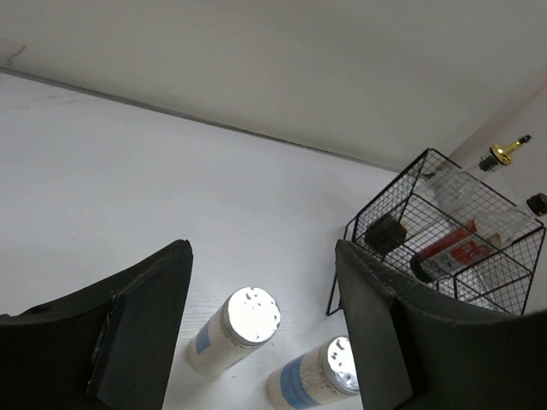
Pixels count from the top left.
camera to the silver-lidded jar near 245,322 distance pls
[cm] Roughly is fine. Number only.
32

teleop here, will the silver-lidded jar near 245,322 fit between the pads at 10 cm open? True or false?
True

